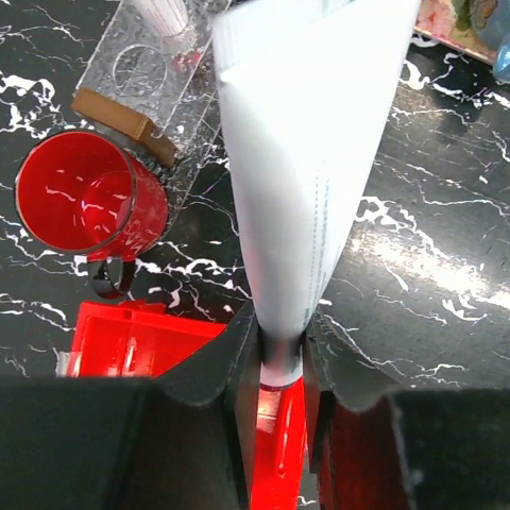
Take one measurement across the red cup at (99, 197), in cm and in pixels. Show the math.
Physical size ≈ 8.5 cm
Opposite edges: (53, 249), (135, 158)
Size in the image = √((135 - 53)² + (249 - 158)²) = 122 px
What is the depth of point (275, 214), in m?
0.073
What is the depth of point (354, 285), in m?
0.366
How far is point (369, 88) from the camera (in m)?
0.069
